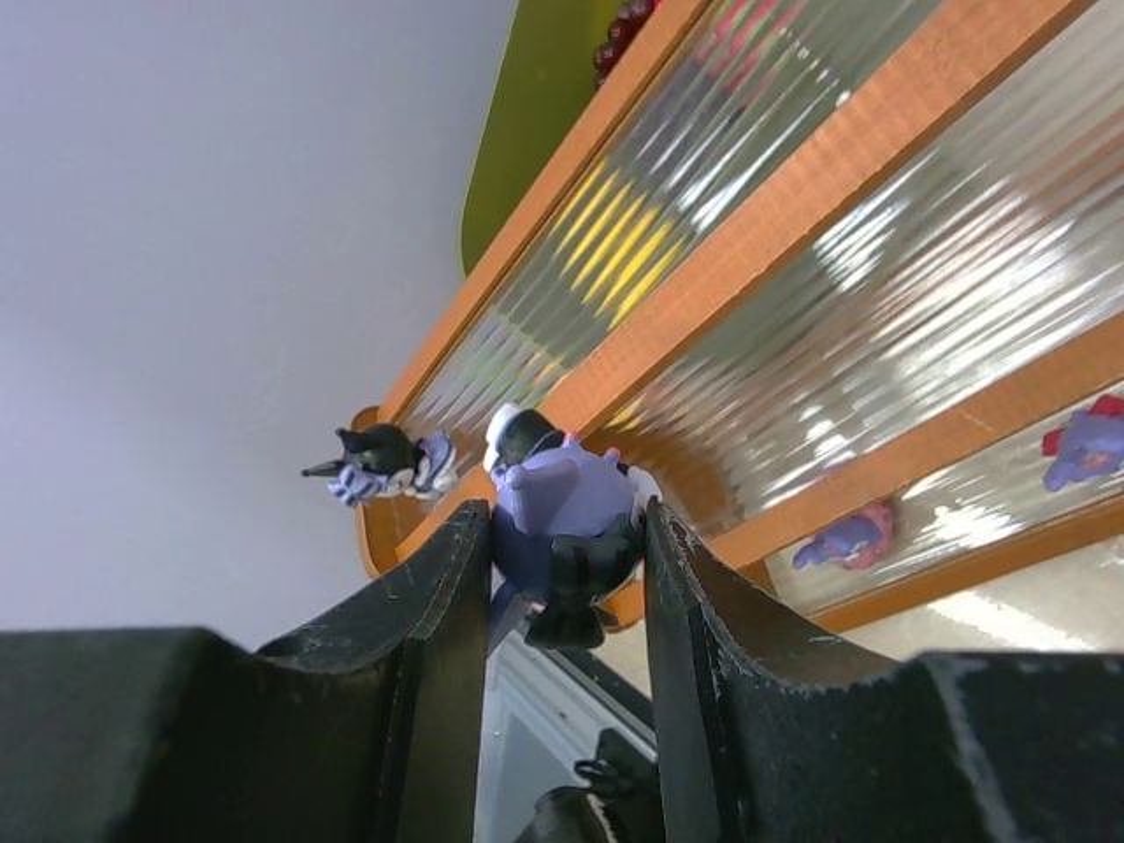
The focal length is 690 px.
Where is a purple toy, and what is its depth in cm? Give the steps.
Location: (856, 540)
Edges: (811, 565), (893, 524)
Size in pixels = sqrt((893 - 811)**2 + (565 - 524)**2) = 92 px
True size ~ 5.7 cm
Depth = focal length * true size / size in pixels = 690 * 5.7 / 92 = 42.8 cm
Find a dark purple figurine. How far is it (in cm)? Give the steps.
Location: (568, 517)
Edges: (570, 436), (576, 647)
Size in pixels = sqrt((576 - 570)**2 + (647 - 436)**2) = 211 px
True size ~ 4.2 cm
Depth = focal length * true size / size in pixels = 690 * 4.2 / 211 = 13.7 cm
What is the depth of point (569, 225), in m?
0.263
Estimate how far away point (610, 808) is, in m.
0.558
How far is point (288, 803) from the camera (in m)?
0.050
